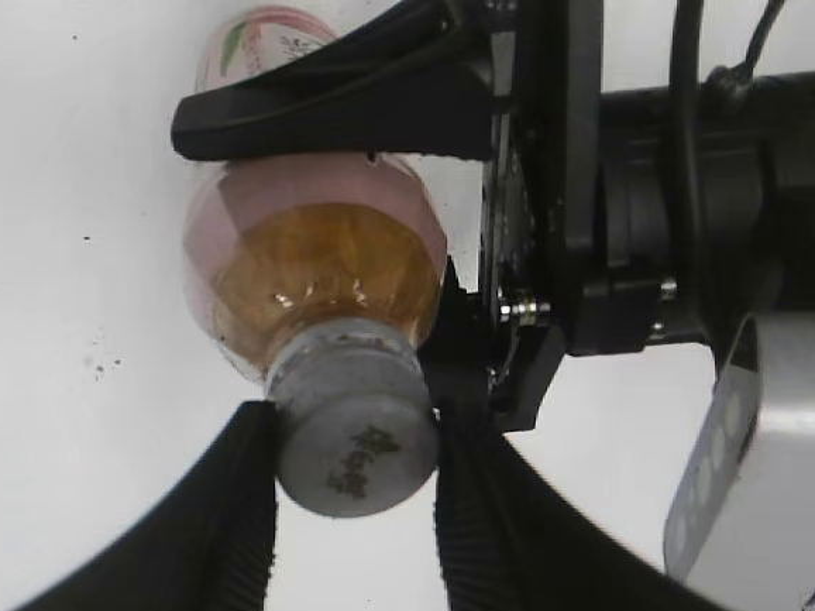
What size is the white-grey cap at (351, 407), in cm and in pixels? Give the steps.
Actual size ≈ 3.4 cm
Edges: (339, 321), (366, 513)
Size in the image = √((366 − 339)² + (513 − 321)²) = 194 px
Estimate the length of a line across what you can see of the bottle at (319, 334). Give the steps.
Actual size ≈ 4.9 cm
Edges: (209, 334), (427, 334)
Size in the image = 427 − 209 = 218 px
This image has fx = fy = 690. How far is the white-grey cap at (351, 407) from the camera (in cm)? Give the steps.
Distance from the camera = focal length × actual size ÷ size in the image = 690 × 3.4 ÷ 194 = 12.1 cm
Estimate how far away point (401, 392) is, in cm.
11.1
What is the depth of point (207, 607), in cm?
6.8
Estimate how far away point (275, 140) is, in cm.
14.8
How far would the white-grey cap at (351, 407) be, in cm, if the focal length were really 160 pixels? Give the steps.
Distance from the camera = focal length × actual size ÷ size in the image = 160 × 3.4 ÷ 194 = 2.8 cm
